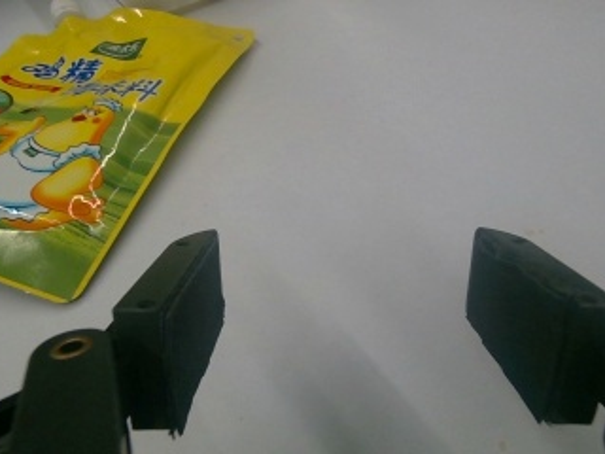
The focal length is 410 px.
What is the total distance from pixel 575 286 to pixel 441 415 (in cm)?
7.6

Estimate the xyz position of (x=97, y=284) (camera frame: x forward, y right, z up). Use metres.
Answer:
(0.167, -0.082, -0.023)

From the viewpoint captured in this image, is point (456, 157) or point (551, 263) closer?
point (551, 263)

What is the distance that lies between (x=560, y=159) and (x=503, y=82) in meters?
0.06

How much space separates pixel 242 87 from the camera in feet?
0.79

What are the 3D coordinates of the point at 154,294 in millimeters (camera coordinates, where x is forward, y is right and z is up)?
(70, -25, -11)

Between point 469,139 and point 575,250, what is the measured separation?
0.237 ft

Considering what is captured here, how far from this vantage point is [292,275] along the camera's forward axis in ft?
0.53

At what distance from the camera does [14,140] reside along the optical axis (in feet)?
0.62

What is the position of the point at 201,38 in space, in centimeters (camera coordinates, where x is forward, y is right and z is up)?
(24.6, -6.0, 11.3)

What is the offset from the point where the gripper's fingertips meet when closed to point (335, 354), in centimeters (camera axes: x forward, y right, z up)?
(3.0, 0.0, -3.8)

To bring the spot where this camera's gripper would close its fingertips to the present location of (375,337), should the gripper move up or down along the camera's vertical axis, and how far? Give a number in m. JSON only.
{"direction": "down", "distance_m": 0.033}

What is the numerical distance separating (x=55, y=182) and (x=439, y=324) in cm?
16.6

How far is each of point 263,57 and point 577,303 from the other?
23.6 cm

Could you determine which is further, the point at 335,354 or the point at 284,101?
the point at 284,101

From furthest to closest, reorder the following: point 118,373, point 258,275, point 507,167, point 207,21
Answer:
1. point 207,21
2. point 507,167
3. point 258,275
4. point 118,373

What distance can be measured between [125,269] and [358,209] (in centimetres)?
10.1

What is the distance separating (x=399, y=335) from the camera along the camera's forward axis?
14.5 centimetres

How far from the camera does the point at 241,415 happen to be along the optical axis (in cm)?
13.3

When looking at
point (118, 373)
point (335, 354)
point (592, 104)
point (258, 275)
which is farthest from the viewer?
point (592, 104)

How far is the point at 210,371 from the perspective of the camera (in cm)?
14.2

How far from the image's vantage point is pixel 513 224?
0.17m

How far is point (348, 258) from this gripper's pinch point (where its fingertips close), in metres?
0.05

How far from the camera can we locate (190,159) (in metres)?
0.21

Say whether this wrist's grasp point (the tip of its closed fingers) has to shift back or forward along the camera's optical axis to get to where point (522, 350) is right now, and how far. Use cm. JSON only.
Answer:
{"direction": "back", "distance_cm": 3.5}

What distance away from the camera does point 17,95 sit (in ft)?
0.74

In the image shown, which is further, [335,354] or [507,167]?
[507,167]
